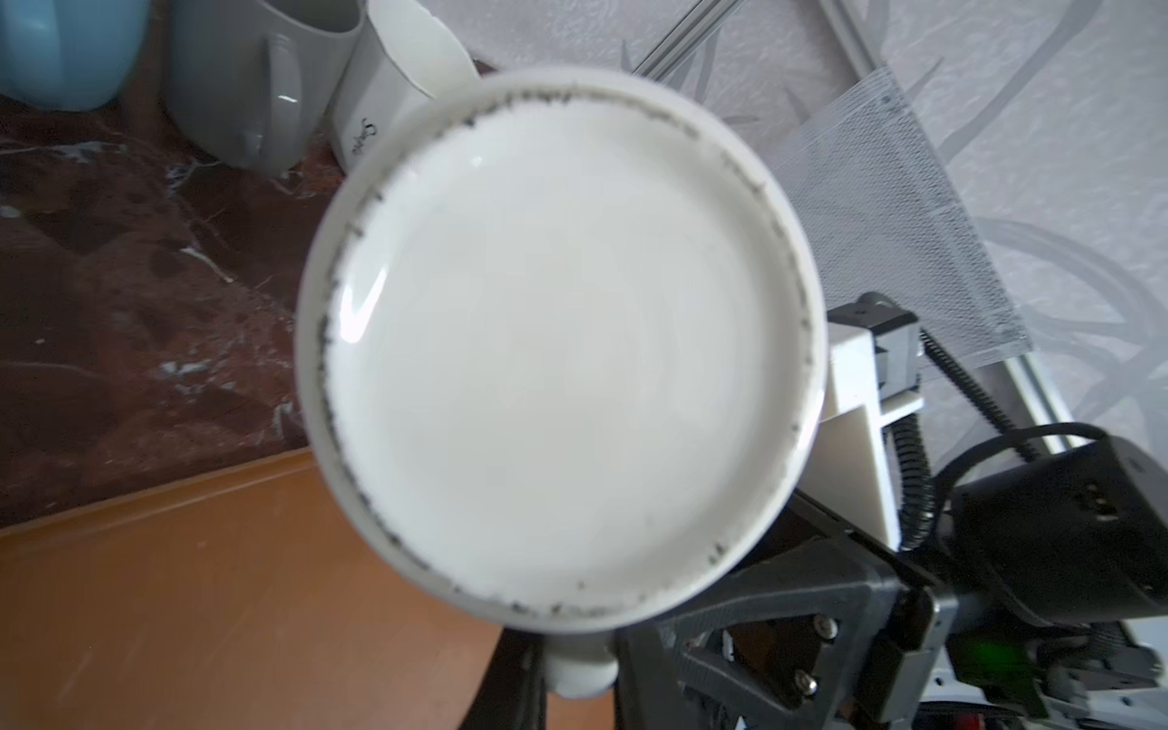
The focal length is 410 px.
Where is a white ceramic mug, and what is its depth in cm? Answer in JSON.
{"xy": [561, 340], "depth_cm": 5.8}
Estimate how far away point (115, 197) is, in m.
0.221
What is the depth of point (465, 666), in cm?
26.3
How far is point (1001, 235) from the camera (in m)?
0.526
